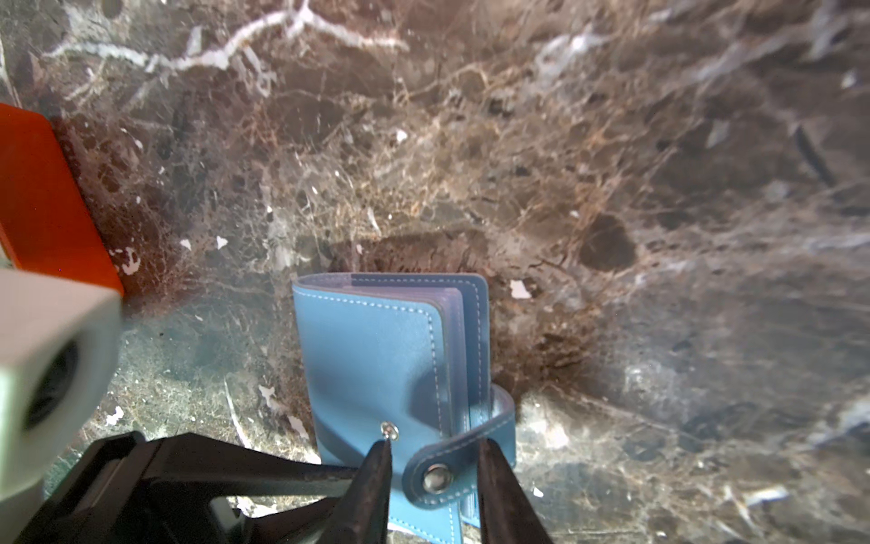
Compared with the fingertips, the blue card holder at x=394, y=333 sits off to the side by 1 centimeter left.
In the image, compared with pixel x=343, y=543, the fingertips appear higher.
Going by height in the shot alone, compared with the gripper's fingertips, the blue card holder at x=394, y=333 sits higher.
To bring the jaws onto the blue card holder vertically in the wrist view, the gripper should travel 3 centimeters up.
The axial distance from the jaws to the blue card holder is 2 centimeters.
